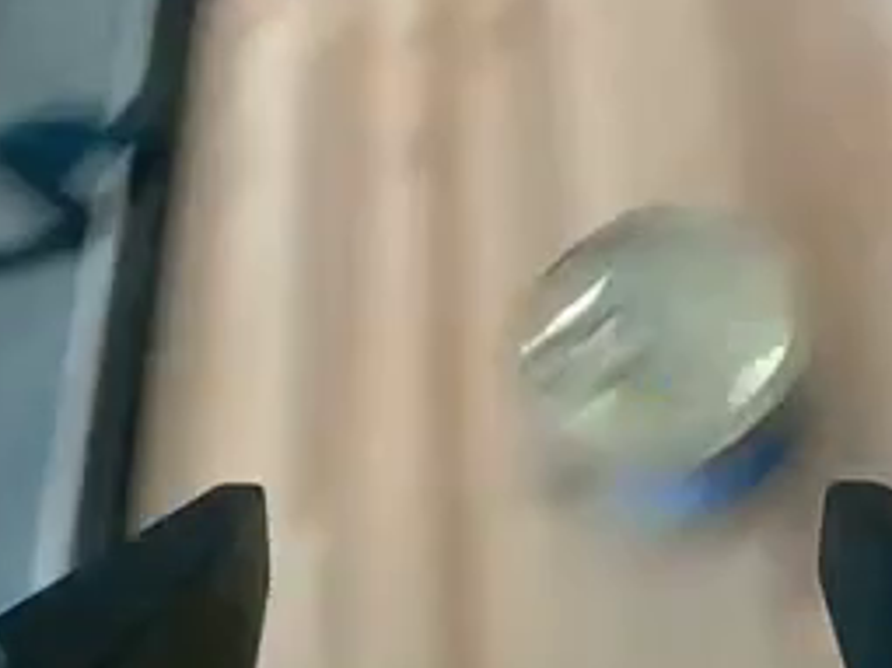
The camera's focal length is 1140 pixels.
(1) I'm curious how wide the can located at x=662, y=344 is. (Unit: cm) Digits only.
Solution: 8.3
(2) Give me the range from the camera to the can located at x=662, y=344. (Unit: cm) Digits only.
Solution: 33.0
